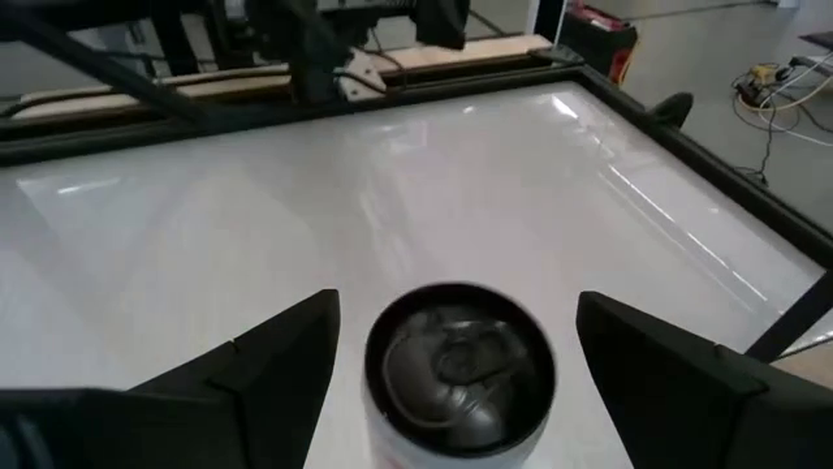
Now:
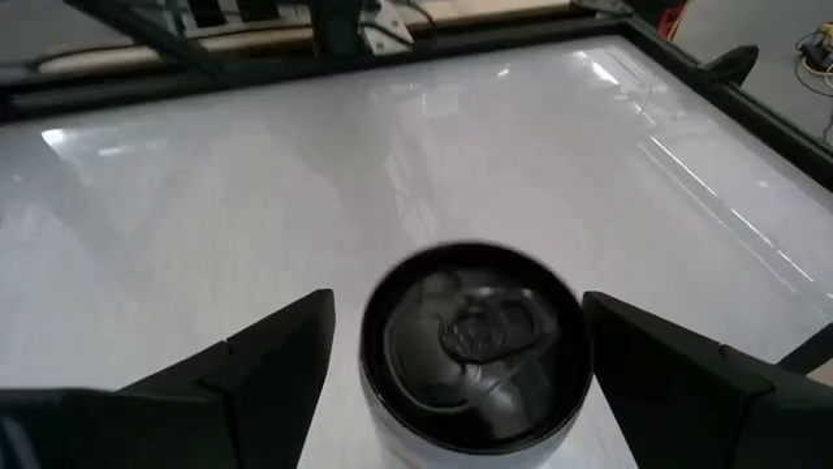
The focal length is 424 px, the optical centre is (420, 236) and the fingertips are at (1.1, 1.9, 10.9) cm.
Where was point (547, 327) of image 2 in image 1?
[517, 353]
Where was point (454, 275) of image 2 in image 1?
[438, 312]
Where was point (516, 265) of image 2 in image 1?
[490, 301]
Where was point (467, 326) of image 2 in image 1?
[452, 354]
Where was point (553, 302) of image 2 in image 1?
[522, 331]
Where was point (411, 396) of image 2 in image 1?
[407, 413]
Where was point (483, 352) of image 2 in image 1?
[466, 375]
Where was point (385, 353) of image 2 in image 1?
[385, 379]
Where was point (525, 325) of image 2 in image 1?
[499, 351]
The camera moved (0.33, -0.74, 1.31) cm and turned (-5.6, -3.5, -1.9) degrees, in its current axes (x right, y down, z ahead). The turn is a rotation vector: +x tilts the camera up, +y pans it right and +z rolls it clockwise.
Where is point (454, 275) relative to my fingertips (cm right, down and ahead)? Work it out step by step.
Match in image 1: (438, 312)
Lens distortion: small
Without the rotation = (438, 312) rotated by (5.6, 3.5, 1.9) degrees = (462, 271)
Shift in x = 462 - 454 = 8 px, too small to triangulate
Depth by eye ≈ 10.8 cm
Right of the camera = (x - centre x) × depth / focal length = (454 - 420) × 10.8 / 424 = 0.9 cm
Down from the camera = (y - centre y) × depth / focal length = (275 - 236) × 10.8 / 424 = 1.0 cm
Offset = (right, down, depth) - fingertips = (0.9, 1.0, 10.8) - (1.1, 1.9, 10.9) = (-0.2, -0.9, -0.1) cm
Would the fingertips close on that exact spot? yes
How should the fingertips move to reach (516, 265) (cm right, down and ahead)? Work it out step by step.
Match in image 1: (490, 301)
Lens distortion: small
Without the rotation = (490, 301) rotated by (5.6, 3.5, 1.9) degrees = (515, 262)
Shift in y = 262 - 265 = -3 px, too small to triangulate
Depth by eye ≈ 10.8 cm
Right of the camera = (x - centre x) × depth / focal length = (516 - 420) × 10.8 / 424 = 2.4 cm
Down from the camera = (y - centre y) × depth / focal length = (265 - 236) × 10.8 / 424 = 0.7 cm
Offset = (right, down, depth) - fingertips = (2.4, 0.7, 10.8) - (1.1, 1.9, 10.9) = (1.3, -1.2, -0.1) cm
Would the fingertips close on that exact spot? maybe
